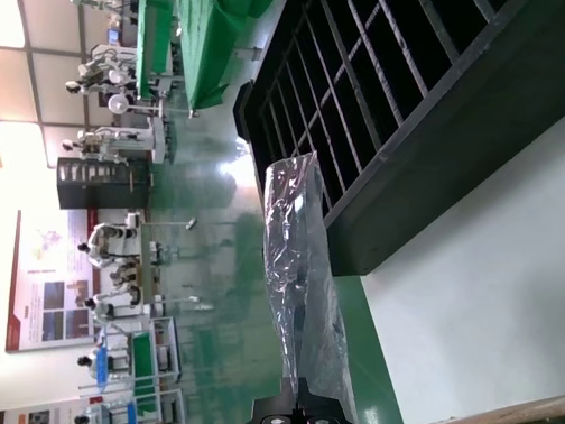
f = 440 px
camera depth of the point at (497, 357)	46 cm
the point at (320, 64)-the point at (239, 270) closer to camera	the point at (320, 64)
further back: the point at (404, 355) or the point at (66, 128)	the point at (66, 128)
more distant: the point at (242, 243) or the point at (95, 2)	the point at (95, 2)
